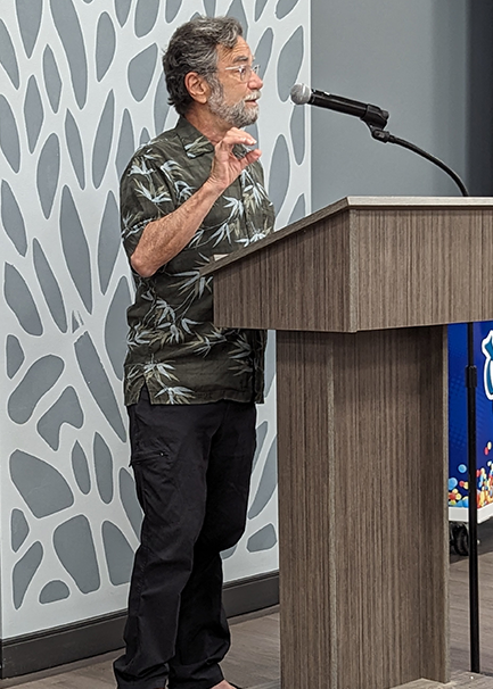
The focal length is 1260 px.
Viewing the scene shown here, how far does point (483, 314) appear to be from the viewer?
2.57 metres

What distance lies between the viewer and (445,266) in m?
2.48

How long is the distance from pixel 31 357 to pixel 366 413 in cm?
103

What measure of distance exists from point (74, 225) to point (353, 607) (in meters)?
1.29

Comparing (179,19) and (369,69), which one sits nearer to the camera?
(179,19)

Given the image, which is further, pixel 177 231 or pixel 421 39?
pixel 421 39

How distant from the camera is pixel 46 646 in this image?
10.6ft

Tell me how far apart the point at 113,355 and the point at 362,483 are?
106 centimetres

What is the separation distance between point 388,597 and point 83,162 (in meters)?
1.41

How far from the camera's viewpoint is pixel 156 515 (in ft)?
8.84

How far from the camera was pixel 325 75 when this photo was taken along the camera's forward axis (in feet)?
16.0

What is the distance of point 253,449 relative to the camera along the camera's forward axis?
287 centimetres

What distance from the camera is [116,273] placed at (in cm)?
337

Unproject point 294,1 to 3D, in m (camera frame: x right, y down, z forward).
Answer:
(0.14, -1.03, 3.83)

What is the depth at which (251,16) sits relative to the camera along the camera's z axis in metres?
3.72

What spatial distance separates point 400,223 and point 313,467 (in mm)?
502

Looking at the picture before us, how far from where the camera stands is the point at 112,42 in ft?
11.0

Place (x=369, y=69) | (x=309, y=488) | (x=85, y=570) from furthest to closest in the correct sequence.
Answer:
1. (x=369, y=69)
2. (x=85, y=570)
3. (x=309, y=488)

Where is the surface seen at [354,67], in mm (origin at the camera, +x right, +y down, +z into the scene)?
(429, -1097, 5011)

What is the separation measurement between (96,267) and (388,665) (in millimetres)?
1321

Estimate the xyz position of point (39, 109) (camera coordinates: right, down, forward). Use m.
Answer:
(-0.52, -0.59, 3.18)

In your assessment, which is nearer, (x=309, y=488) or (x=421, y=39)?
(x=309, y=488)

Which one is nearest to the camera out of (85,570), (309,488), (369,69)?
(309,488)
